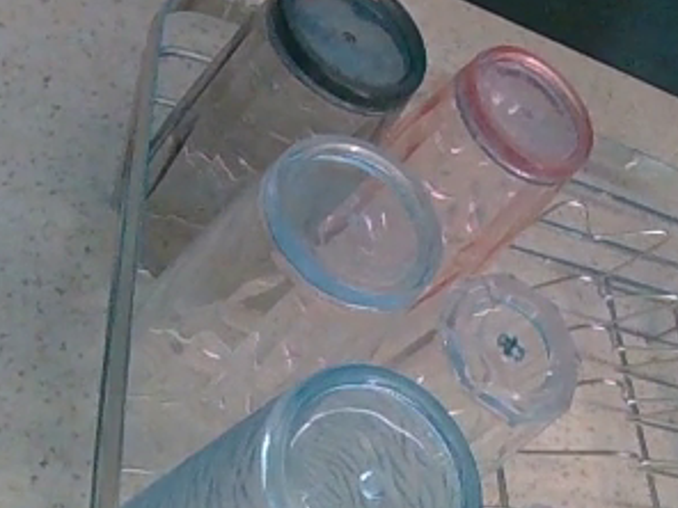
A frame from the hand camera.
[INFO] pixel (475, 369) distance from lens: 34 cm
